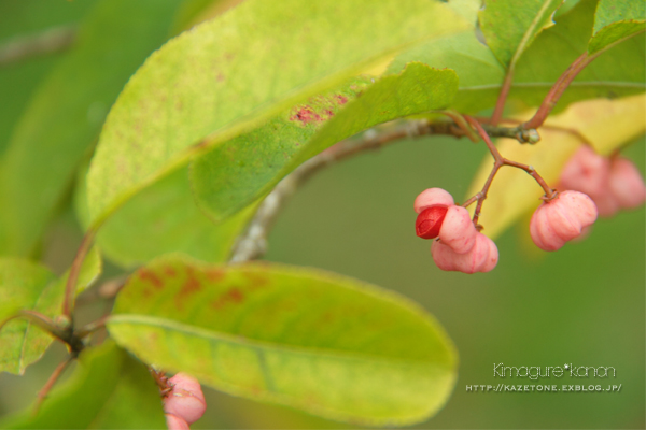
How much further from the camera does the pink fruit capsule at column 562, row 219 appear to be than the spot at column 320, row 352? Answer: Roughly 2.3 cm.
How much further from the camera does the spot at column 32, row 168 appear to be than the thin reddish stem at column 495, row 170? Answer: Roughly 6.2 cm.
How much further from the camera does the spot at column 57, row 171 appear to be than the spot at column 201, row 176? Answer: Roughly 6.9 cm.
Give me the direct distance from the pink fruit capsule at column 562, row 219 to the thin reddish stem at column 495, row 170. Answer: Around 1.5 cm, point to point.
How far are the spot at column 32, row 168 and the spot at column 320, row 352 from each other? Answer: I'd say 10.5 cm.
what's the real distance the spot at column 201, row 176 to the spot at column 57, row 171 Answer: Roughly 8.1 cm in a straight line.
